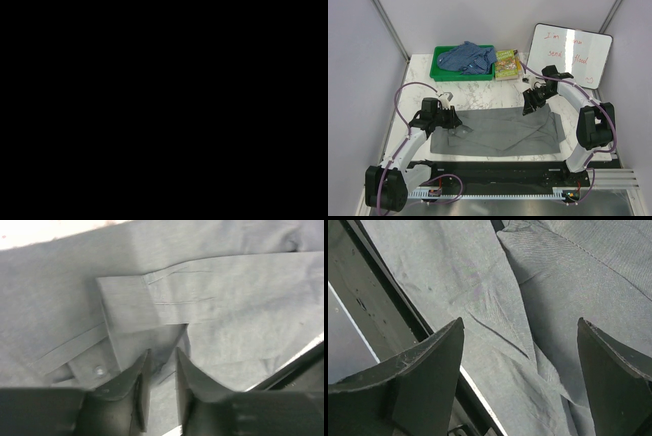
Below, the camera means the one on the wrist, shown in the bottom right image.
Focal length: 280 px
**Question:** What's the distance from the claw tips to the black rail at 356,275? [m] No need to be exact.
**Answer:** 0.36 metres

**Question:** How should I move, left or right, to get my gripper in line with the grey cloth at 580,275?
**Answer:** right

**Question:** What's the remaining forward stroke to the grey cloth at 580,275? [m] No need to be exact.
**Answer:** 0.07 metres

